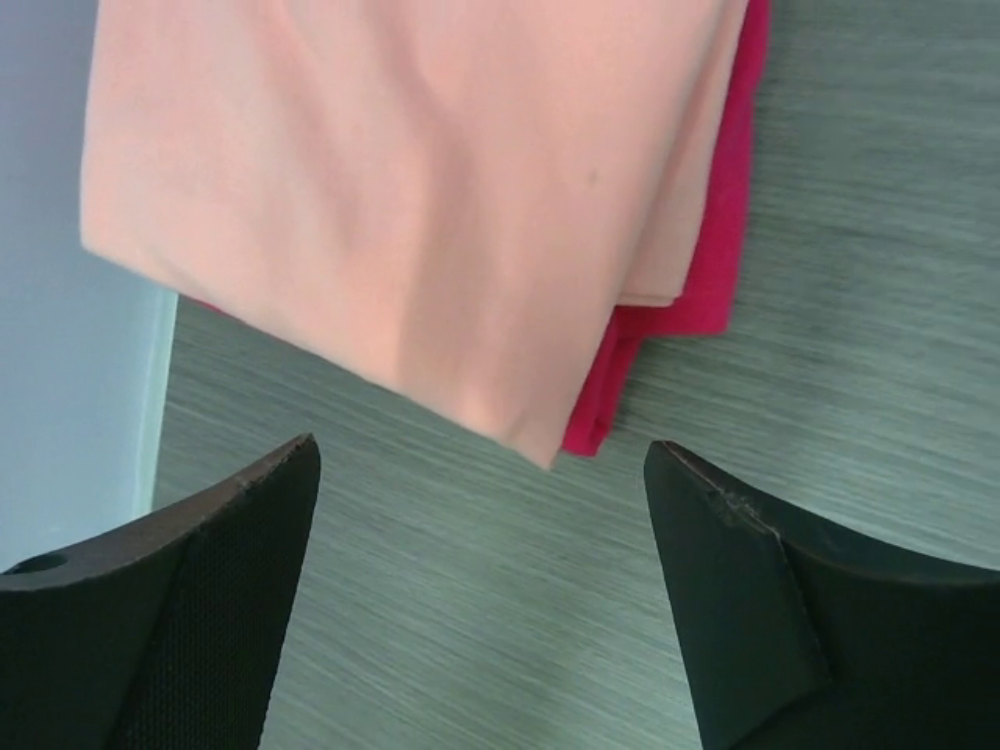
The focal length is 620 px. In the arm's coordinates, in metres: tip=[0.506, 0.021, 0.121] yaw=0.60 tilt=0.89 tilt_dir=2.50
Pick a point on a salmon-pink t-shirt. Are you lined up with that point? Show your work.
Salmon-pink t-shirt: pixel (424, 174)
Where the gripper would land if lowered straight down: (545, 428)
Gap right in the image ≈ -0.037 m
Gap up in the image ≈ 0.081 m
Image right, in the arm's axes = (cos(yaw), sin(yaw)) = (cos(0.60), sin(0.60)) = (0.825, 0.565)
Image up, in the arm's axes = (-sin(yaw), cos(yaw)) = (-0.565, 0.825)
Move = gap right * image right + gap up * image up = -0.037 * (0.825, 0.565) + 0.081 * (-0.565, 0.825) = (-0.076, 0.046) m
Goal = tip + move = (0.506, 0.021) + (-0.076, 0.046) = (0.430, 0.067) m
Length of the move = sqrt((-0.076)^2 + 0.046^2) = 0.089 m
Lined up (within 0.02 m)? 0.089 >= 0.02, so no
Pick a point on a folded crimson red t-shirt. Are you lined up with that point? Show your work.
Folded crimson red t-shirt: pixel (707, 258)
Where the gripper would land if lowered straight down: (545, 428)
Gap right in the image ≈ 0.047 m
Gap up in the image ≈ 0.056 m
Image right, in the arm's axes = (cos(yaw), sin(yaw)) = (cos(0.60), sin(0.60)) = (0.825, 0.565)
Image up, in the arm's axes = (-sin(yaw), cos(yaw)) = (-0.565, 0.825)
Move = gap right * image right + gap up * image up = 0.047 * (0.825, 0.565) + 0.056 * (-0.565, 0.825) = (0.007, 0.073) m
Goal = tip + move = (0.506, 0.021) + (0.007, 0.073) = (0.513, 0.094) m
Length of the move = sqrt(0.007^2 + 0.073^2) = 0.073 m
Lined up (within 0.02 m)? 0.073 >= 0.02, so no
